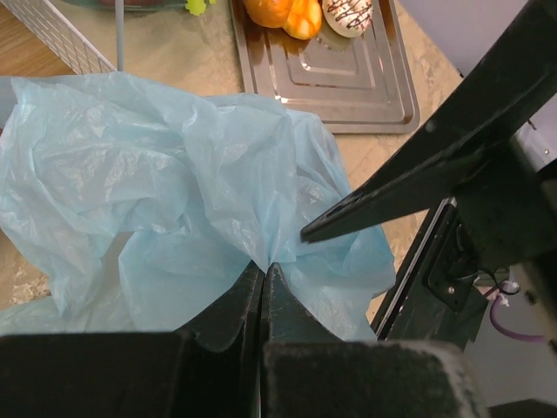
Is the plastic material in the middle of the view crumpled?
Yes, it is crumpled.

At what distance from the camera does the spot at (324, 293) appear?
~5.9 inches

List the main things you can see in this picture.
Blue plastic, metal tray, orange items, round pale item, white basket, black gripper, cables

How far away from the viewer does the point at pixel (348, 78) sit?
~17.5 inches

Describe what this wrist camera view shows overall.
A robot's black gripper fingers reach over a tabletop, where a crumpled, translucent light blue plastic bag or sheet lies. Behind it is a metal tray holding orange items and a round pale item with dark markings, with part of a white basket at the upper left. Dark equipment and some cables are visible to the right.

